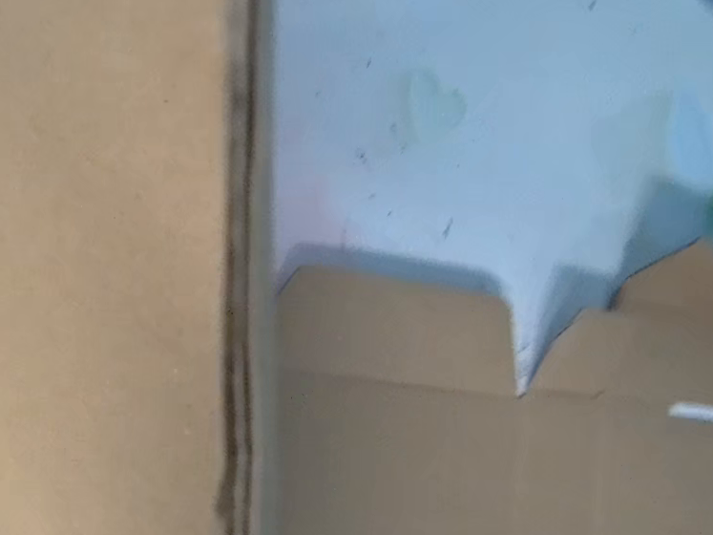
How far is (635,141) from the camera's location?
0.412 meters

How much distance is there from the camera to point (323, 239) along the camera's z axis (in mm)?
323

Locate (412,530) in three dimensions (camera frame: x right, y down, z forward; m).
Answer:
(0.027, 0.126, 0.324)

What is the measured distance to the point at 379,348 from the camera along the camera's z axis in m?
0.321

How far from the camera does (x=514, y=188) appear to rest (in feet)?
1.228

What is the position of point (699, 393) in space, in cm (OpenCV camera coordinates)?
(19.3, 7.2, 41.1)

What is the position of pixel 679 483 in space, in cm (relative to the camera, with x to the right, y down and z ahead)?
(18.2, 12.0, 40.0)

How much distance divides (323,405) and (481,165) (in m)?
0.146

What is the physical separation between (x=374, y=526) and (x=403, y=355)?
0.265ft

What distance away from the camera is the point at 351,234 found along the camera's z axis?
0.330 metres

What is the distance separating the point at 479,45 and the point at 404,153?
0.071m

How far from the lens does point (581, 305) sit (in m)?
0.385

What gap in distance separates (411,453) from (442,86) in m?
0.176

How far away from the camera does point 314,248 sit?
32.1cm

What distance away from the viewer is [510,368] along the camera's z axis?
0.354 m

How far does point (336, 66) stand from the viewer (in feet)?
1.107
